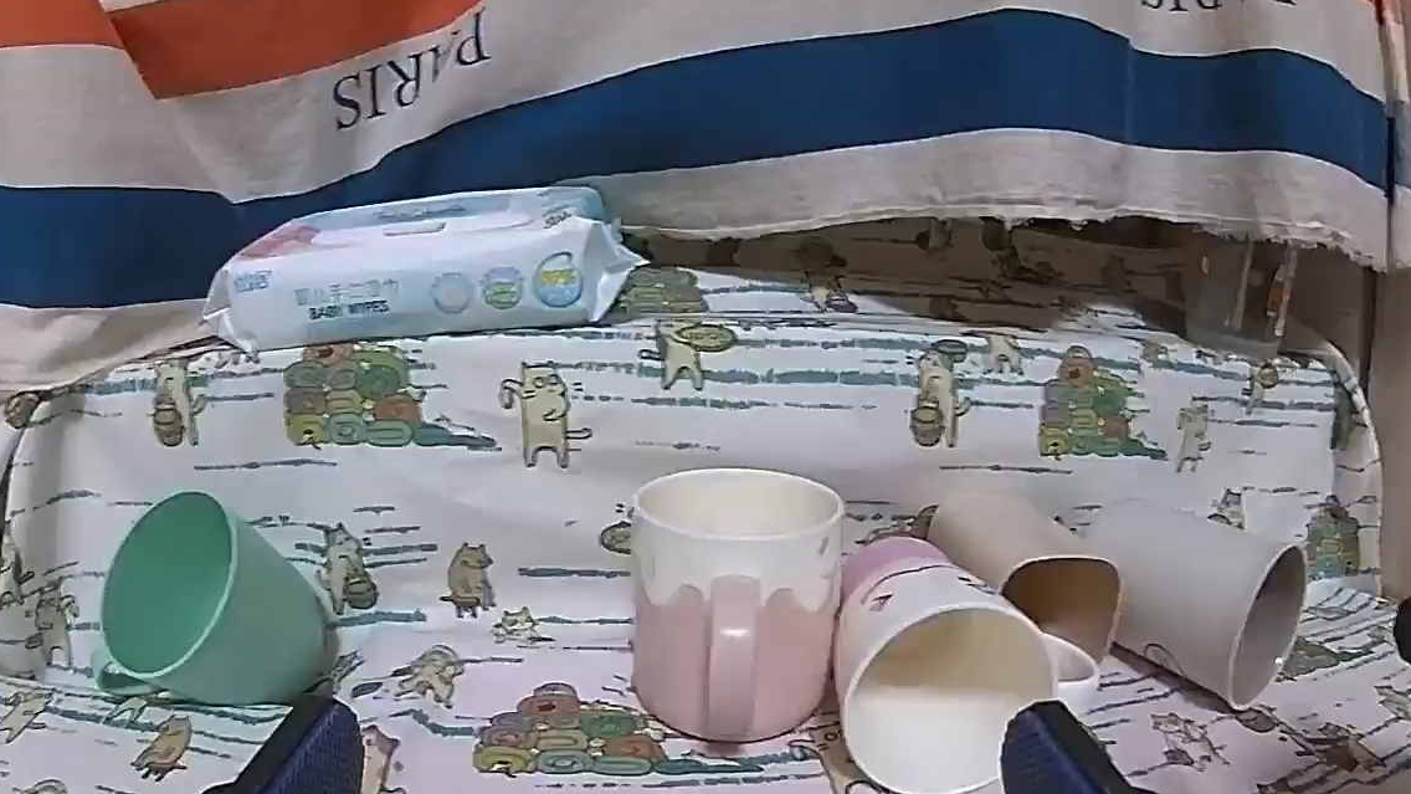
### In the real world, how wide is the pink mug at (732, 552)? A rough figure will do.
3 inches

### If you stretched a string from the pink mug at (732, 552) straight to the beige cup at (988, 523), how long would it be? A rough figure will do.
6 inches

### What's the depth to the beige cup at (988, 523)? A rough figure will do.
14 inches

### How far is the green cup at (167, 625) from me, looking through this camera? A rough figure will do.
12 inches

